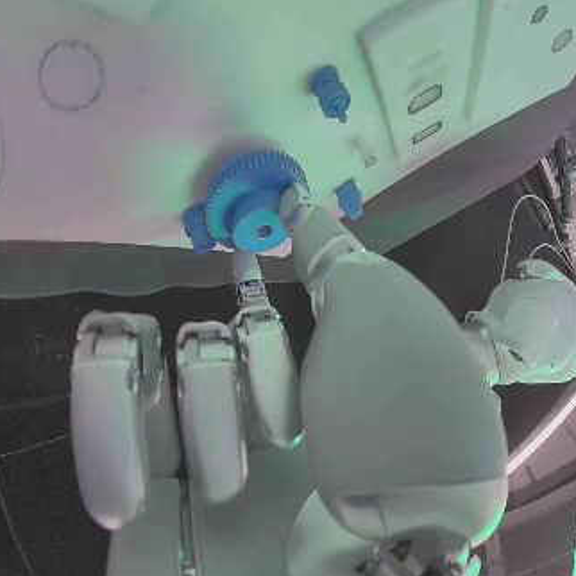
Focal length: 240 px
I'd like to know which is nearer the camera: the point at (x=287, y=36) or the point at (x=367, y=158).
The point at (x=287, y=36).
Depth-wise, which is further back, the point at (x=256, y=31) or the point at (x=285, y=122)?
The point at (x=285, y=122).
what depth is the point at (x=163, y=194) at
12.5 centimeters.
distance camera the point at (x=299, y=45)
7.8 centimeters.
Depth to the point at (x=117, y=190), please.
10.5 centimeters.
If you measured straight from the point at (x=285, y=122) to the point at (x=367, y=158) with a ruler, what would you get?
6.0 centimeters.
Measure the point at (x=287, y=36) to the point at (x=163, y=194), straight line.
9.3 centimeters.
